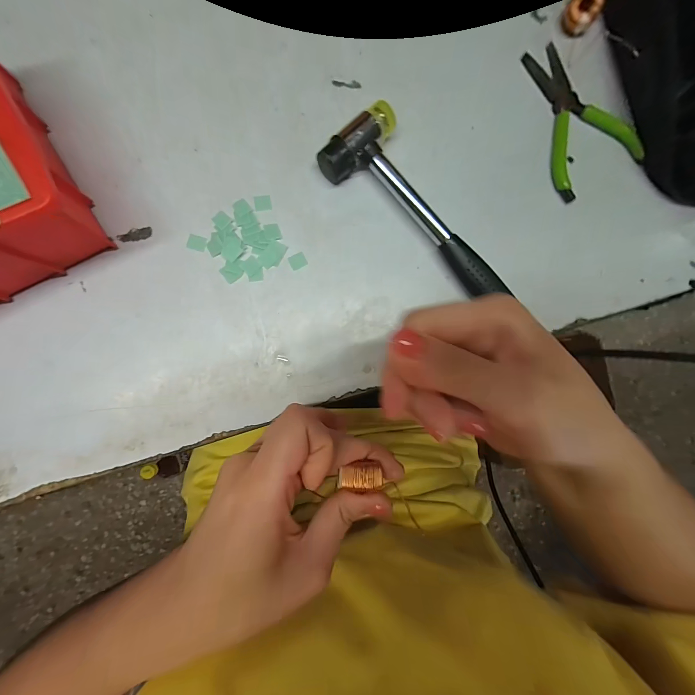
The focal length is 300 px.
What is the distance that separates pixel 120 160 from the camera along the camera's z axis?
0.206m

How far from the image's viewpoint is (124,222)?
20.7 cm

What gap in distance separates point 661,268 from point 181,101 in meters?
0.394

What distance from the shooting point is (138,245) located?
207mm

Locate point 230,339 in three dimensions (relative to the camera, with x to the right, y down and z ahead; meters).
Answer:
(-0.082, -0.006, 0.213)

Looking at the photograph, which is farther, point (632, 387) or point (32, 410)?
point (632, 387)

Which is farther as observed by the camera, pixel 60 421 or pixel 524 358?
pixel 60 421

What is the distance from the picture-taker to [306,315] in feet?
0.716

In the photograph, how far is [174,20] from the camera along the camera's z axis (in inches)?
8.42

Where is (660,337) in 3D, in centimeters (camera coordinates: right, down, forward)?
(108.8, -3.6, 105.3)

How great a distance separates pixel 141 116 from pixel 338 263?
170mm

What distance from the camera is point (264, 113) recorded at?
220 millimetres

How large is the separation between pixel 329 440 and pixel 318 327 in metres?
0.096

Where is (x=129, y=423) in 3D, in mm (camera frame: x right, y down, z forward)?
(-146, 51, 203)

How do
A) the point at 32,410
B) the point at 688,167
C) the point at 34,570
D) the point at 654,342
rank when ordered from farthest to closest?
1. the point at 654,342
2. the point at 34,570
3. the point at 688,167
4. the point at 32,410

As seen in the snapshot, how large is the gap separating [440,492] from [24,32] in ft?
1.575

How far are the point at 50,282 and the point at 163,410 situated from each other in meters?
0.110

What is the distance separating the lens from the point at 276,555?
0.132 m

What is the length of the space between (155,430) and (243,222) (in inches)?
6.09

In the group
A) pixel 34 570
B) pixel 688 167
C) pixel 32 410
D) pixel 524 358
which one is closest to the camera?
pixel 524 358

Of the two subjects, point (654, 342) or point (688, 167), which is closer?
point (688, 167)

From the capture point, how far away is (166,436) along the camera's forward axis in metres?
0.204

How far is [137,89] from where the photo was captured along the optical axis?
21.2cm
